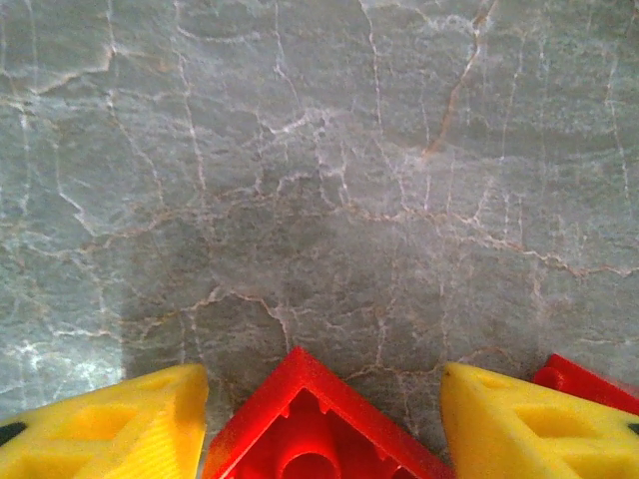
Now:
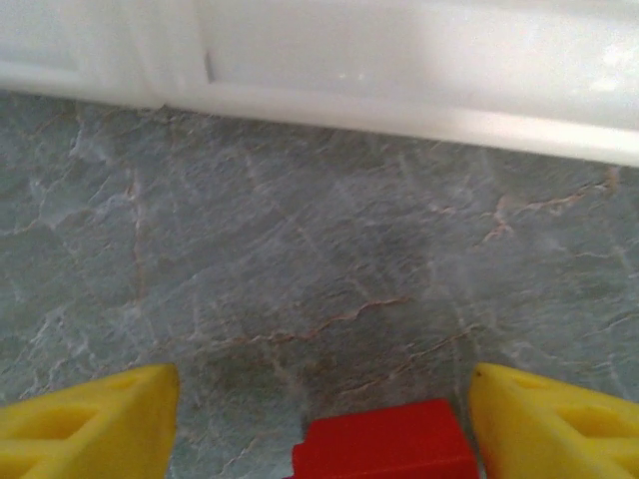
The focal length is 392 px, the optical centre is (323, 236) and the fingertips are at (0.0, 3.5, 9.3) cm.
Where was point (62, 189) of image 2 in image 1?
out of view
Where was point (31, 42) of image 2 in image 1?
out of view
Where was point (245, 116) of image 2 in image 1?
out of view
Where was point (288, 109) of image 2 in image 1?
out of view
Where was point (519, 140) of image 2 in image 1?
out of view
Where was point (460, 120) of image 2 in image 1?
out of view
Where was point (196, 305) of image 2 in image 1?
[488, 189]
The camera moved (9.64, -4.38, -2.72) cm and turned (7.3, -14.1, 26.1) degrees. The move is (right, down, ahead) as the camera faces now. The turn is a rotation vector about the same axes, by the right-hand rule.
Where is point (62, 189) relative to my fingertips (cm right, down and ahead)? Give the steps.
In image 1: out of view, so can't triangulate
Estimated depth ≈ 12.4 cm
Right of the camera = (x − centre x) × depth / focal length = (62 − 323) × 12.4 / 392 = -8.3 cm
Down from the camera = (y − centre y) × depth / focal length = (189 − 236) × 12.4 / 392 = -1.5 cm
Offset = (right, down, depth) − fingertips = (-8.3, -1.5, 12.4) − (0.0, 3.5, 9.3) = (-8.3, -5.0, 3.1) cm
If I closed now, would that point be between the fingertips? no
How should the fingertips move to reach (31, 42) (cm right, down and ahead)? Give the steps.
In image 1: out of view, so can't triangulate
Estimated depth ≈ 8.4 cm
Right of the camera = (x − centre x) × depth / focal length = (31 − 323) × 8.4 / 392 = -6.3 cm
Down from the camera = (y − centre y) × depth / focal length = (42 − 236) × 8.4 / 392 = -4.2 cm
Offset = (right, down, depth) − fingertips = (-6.3, -4.2, 8.4) − (0.0, 3.5, 9.3) = (-6.3, -7.7, -0.9) cm
If I closed now, would that point be between the fingertips? no
